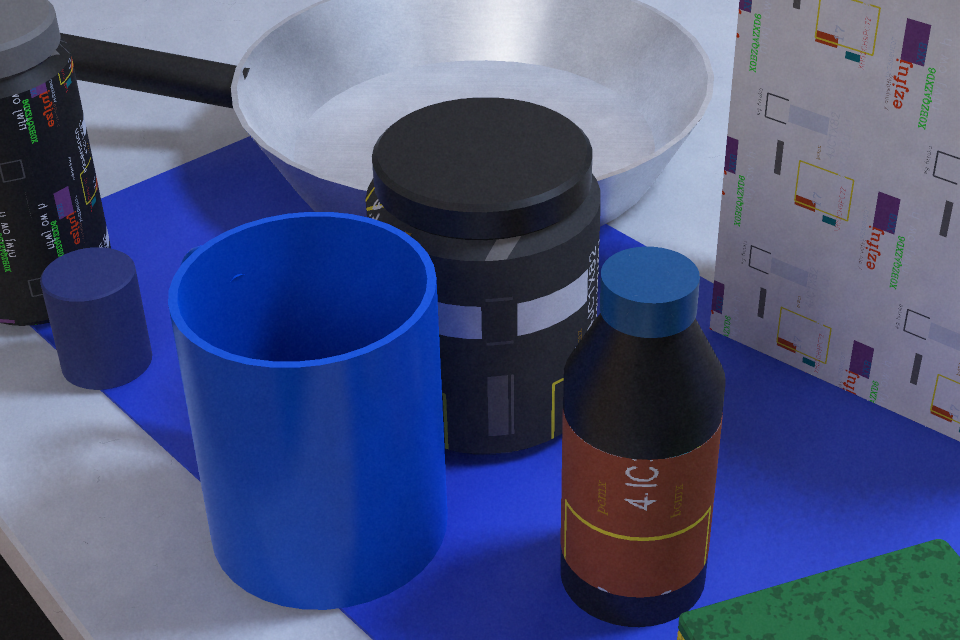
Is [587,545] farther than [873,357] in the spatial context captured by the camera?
No

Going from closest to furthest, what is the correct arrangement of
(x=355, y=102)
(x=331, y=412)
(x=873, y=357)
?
(x=331, y=412) < (x=873, y=357) < (x=355, y=102)

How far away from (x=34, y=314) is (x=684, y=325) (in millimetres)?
322

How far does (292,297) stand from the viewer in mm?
539

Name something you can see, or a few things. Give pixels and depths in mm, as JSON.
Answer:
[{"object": "mug", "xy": [318, 433], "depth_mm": 469}, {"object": "pan", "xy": [431, 56], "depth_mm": 837}]

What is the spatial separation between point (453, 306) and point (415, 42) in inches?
13.36

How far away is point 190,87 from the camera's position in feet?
2.447

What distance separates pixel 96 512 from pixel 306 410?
141 mm

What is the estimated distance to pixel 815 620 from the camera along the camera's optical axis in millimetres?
467

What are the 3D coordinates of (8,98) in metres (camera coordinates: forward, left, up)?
(0.584, 0.186, 0.087)

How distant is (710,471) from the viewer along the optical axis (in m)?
0.480

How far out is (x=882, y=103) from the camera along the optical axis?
529mm

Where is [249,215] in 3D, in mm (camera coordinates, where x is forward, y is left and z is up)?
(722, 112, 51)

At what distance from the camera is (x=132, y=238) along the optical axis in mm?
708

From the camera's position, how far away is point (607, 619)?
20.05 inches

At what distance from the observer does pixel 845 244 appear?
0.570 metres

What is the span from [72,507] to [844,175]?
1.042ft

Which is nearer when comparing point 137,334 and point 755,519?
point 755,519
